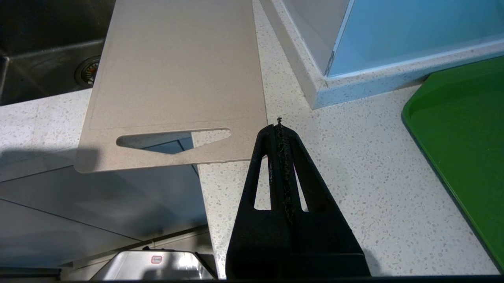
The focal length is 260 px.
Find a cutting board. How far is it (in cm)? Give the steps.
Pixel: (177, 67)
Endpoints: (93, 86), (262, 86)
Apparent size = 262 − 93 = 169 px
True size ≈ 24.7 cm
Distance from the camera = focal length × true size ÷ apparent size = 260 × 24.7 ÷ 169 = 38.0 cm
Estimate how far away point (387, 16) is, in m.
0.250
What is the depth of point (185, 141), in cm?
34.7
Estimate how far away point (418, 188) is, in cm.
30.3
